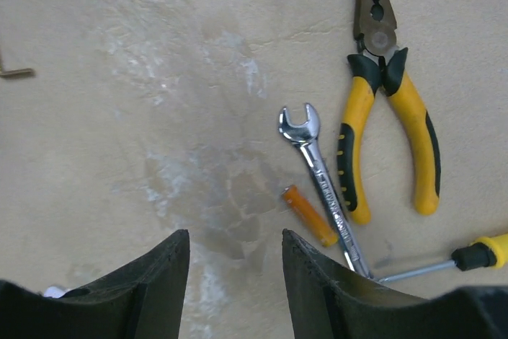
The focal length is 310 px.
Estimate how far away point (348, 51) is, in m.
0.185
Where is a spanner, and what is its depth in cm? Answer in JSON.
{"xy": [300, 133], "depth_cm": 18.4}
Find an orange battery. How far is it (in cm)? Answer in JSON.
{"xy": [298, 203], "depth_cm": 18.3}
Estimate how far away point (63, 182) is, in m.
0.188
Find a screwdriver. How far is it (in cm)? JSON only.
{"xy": [491, 252], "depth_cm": 18.1}
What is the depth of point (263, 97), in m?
0.186
